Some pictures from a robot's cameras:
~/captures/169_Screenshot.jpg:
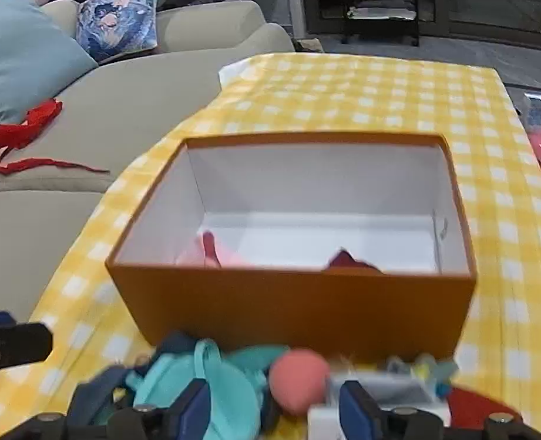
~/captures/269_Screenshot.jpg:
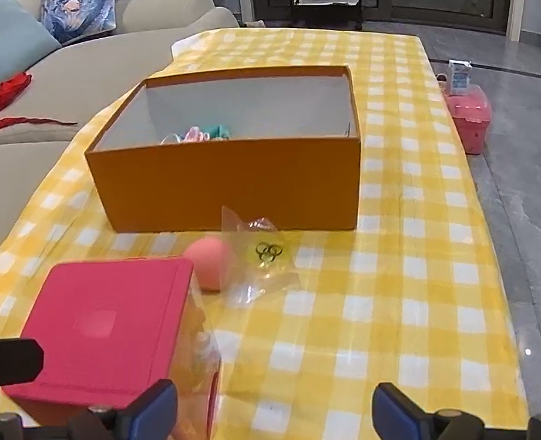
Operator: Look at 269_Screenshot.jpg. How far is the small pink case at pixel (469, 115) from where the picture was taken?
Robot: Roughly 123.3 centimetres from the viewpoint.
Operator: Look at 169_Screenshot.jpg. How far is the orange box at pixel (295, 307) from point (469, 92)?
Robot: Somewhere around 67.1 centimetres.
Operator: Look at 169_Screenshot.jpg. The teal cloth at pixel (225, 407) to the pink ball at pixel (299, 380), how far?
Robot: I get 6.1 centimetres.
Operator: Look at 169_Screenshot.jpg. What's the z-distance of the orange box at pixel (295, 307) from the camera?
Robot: 33.3 centimetres.
